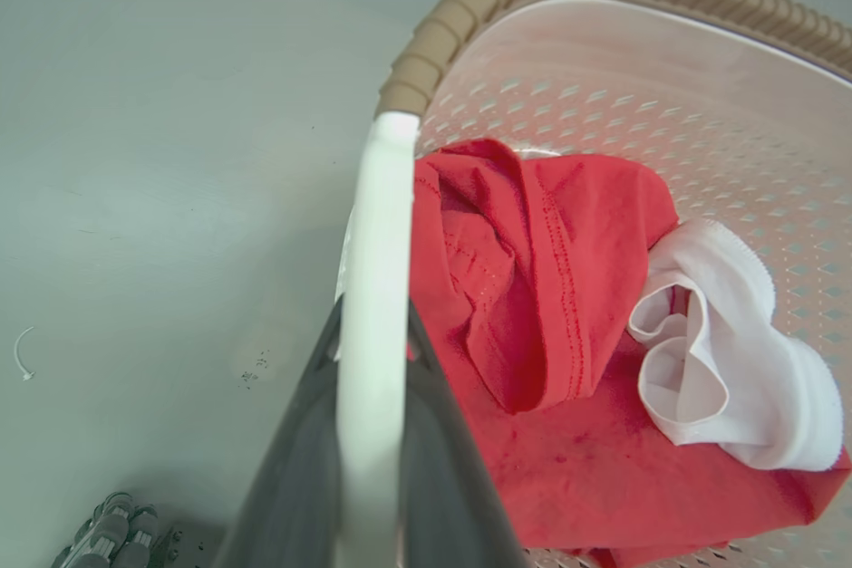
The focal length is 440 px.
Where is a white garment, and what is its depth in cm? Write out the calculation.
Pixel: (730, 378)
Endpoints: (648, 413), (778, 331)
Apparent size = √((778 − 648)² + (413 − 331)²) = 154 px
Actual size ≈ 6.0 cm
Depth = focal length × actual size ÷ apparent size = 440 × 6.0 ÷ 154 = 17.1 cm
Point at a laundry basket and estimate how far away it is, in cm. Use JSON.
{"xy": [695, 81], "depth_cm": 16.0}
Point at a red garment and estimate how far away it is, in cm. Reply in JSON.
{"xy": [539, 322], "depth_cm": 16.7}
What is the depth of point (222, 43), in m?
0.341
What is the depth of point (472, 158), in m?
0.170
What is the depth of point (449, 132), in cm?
17.5
